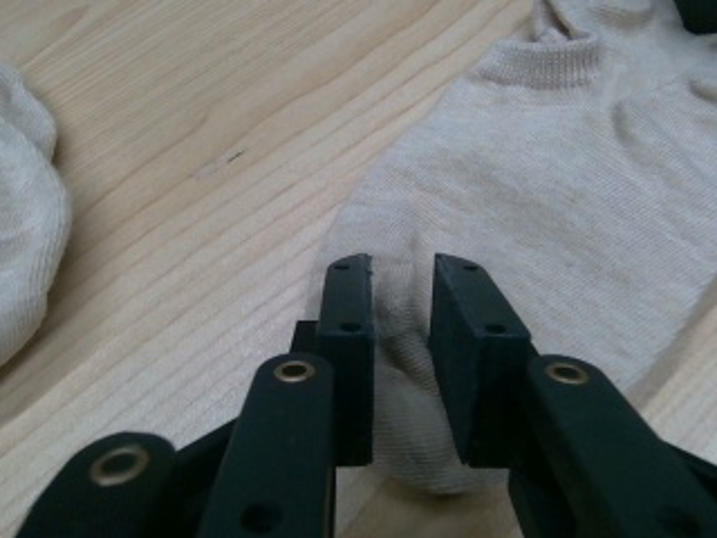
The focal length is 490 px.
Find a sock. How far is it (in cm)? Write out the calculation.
Position in the image: (585, 167)
Edges: (409, 131), (695, 304)
Apparent size = √((695 − 409)² + (304 − 131)²) = 334 px
Real size ≈ 7.7 cm
Distance = focal length × real size ÷ apparent size = 490 × 7.7 ÷ 334 = 11.3 cm
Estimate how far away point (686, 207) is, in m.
0.10
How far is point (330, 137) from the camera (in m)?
0.15
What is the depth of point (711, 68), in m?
0.13
